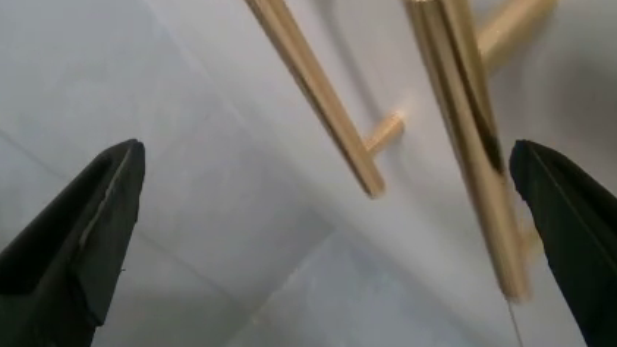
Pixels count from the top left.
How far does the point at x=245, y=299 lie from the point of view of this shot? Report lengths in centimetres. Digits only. 86.1
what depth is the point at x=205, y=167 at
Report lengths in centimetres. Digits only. 67.3
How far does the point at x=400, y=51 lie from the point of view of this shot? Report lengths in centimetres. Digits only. 18.6
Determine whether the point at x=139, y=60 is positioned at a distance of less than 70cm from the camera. yep
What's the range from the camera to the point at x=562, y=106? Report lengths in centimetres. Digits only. 13.8
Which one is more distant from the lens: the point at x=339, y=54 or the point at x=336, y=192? point at x=336, y=192
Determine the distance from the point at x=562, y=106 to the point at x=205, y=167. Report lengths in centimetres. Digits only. 57.7
